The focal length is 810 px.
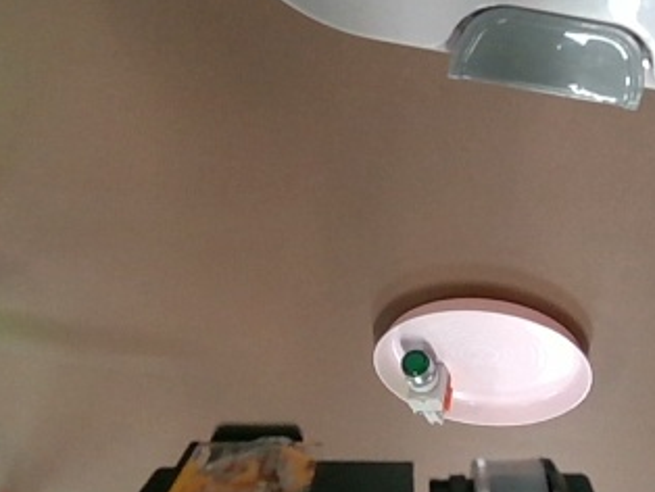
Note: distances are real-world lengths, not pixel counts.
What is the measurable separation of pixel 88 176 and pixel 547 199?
32.7 cm

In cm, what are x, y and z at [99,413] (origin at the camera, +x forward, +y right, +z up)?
(93.3, -24.9, -18.5)

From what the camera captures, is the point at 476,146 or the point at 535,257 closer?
the point at 476,146

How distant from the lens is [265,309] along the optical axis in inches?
27.43

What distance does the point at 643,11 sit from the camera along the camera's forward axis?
233mm

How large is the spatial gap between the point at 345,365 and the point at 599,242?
0.938ft

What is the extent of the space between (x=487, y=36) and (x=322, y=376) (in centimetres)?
55.6

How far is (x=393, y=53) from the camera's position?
0.46 metres

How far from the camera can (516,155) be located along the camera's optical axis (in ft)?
1.63

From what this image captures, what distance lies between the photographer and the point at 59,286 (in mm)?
735

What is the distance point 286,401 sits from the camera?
0.82 metres

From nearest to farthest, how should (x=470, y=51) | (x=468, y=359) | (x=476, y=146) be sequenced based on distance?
(x=470, y=51) → (x=476, y=146) → (x=468, y=359)

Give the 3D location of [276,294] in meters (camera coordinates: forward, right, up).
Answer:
(0.676, -0.040, -0.040)

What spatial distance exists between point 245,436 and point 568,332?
1.679 ft

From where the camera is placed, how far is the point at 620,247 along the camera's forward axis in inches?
21.32

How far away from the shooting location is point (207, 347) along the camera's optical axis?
769mm

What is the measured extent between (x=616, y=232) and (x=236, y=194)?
266 mm

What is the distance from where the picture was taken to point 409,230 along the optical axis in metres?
0.57

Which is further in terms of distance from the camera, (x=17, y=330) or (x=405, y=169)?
(x=17, y=330)

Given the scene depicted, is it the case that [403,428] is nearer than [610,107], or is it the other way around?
[610,107]

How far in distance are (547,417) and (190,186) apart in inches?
14.75

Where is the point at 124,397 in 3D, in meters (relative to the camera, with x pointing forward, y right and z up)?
(0.886, -0.211, -0.159)

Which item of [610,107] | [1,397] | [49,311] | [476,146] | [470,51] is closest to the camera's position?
[470,51]
